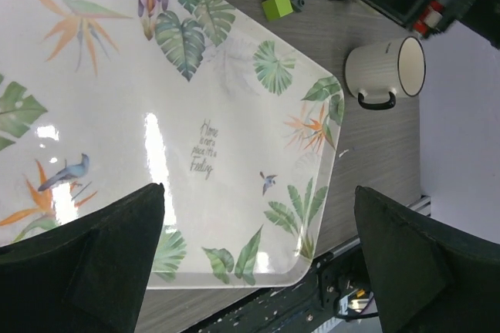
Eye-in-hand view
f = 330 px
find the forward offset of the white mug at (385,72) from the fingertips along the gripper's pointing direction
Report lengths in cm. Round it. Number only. 31
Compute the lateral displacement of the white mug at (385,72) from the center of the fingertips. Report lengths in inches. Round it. right: 7
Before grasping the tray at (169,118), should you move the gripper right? No.
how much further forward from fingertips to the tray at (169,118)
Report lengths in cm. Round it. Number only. 16
